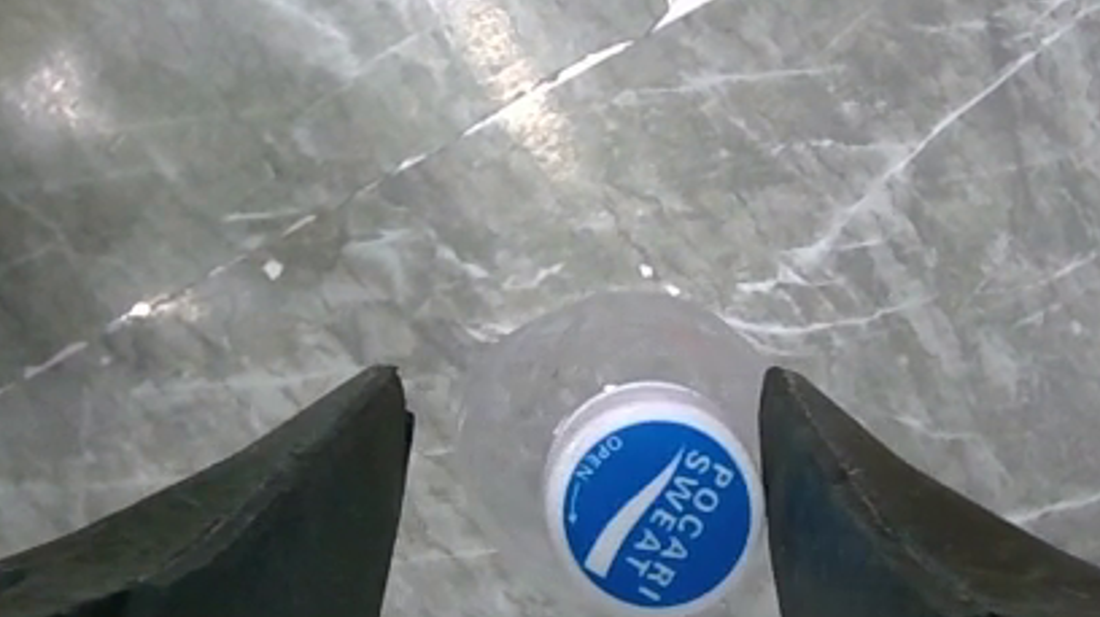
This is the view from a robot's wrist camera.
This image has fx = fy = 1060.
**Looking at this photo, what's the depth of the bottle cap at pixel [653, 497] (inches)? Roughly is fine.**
Approximately 5 inches.

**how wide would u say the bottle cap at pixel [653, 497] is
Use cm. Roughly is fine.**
Something like 3 centimeters.

